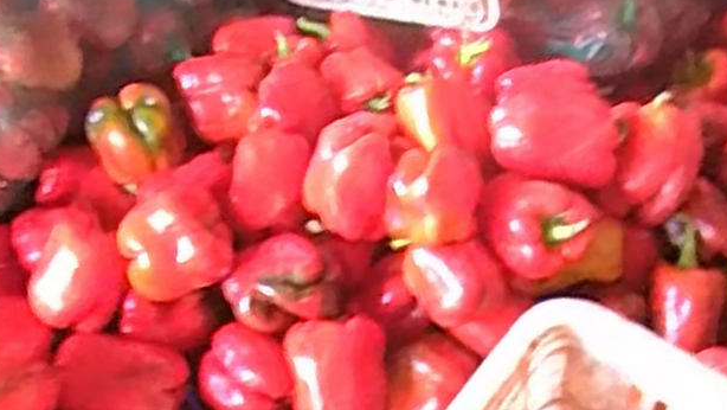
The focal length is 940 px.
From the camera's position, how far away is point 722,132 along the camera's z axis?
1.060m

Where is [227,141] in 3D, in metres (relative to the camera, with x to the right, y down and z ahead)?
(-0.153, -0.072, 1.055)

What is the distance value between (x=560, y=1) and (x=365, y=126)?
36.4 cm

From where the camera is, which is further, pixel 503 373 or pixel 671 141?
pixel 671 141

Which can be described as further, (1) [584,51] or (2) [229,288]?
(1) [584,51]

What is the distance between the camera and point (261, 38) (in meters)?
1.115

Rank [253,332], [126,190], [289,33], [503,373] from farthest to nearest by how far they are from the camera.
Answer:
1. [289,33]
2. [126,190]
3. [253,332]
4. [503,373]

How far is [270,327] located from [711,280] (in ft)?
1.441

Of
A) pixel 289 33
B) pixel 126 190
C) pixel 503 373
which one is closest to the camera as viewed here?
pixel 503 373

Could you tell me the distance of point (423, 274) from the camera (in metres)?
0.901

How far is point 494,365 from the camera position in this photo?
57.2cm

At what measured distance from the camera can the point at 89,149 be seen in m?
1.027

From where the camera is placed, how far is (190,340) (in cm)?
93.8

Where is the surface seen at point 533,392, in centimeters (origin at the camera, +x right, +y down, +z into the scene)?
(11.3, 12.4, 64.1)

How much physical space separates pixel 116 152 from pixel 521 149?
0.434 m

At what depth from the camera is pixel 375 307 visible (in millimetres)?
946

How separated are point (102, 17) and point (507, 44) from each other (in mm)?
469

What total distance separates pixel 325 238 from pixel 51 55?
37.8cm

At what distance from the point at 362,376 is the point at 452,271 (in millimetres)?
135

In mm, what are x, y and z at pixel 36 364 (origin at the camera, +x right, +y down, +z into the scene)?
(-292, 142, 838)

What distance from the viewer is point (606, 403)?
0.642 m

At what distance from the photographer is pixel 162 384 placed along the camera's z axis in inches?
34.87

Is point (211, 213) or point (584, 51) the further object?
point (584, 51)
